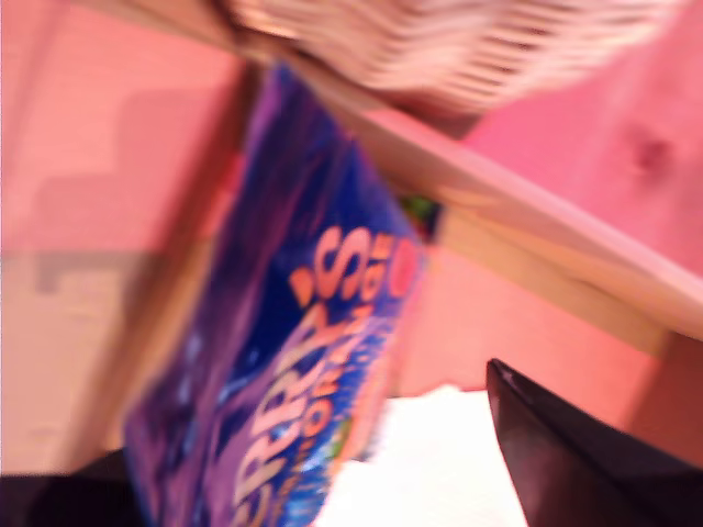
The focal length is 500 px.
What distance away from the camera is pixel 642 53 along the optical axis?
0.668 ft

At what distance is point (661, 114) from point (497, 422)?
162mm

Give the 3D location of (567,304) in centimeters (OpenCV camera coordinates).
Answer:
(8.7, 1.5, 20.8)

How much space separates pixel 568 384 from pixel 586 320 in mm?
29

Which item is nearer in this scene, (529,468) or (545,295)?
(529,468)

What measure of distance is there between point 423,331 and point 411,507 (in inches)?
2.92

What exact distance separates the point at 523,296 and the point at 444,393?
5.1 centimetres

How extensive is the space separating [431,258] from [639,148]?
0.332 feet

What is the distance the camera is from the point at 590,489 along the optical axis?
83 mm

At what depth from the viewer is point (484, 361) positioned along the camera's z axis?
0.670 feet

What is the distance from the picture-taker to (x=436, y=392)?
0.662 ft

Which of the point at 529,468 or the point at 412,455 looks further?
the point at 412,455

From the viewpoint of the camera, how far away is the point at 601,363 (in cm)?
21.4

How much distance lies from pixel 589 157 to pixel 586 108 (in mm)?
20

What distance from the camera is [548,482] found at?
3.83 inches

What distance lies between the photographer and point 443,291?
197 mm

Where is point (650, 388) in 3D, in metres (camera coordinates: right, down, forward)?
(0.129, 0.052, 0.220)

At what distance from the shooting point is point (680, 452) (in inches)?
8.88

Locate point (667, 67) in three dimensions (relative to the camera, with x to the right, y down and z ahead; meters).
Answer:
(0.128, -0.084, 0.206)

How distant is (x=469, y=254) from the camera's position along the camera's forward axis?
19.8 centimetres
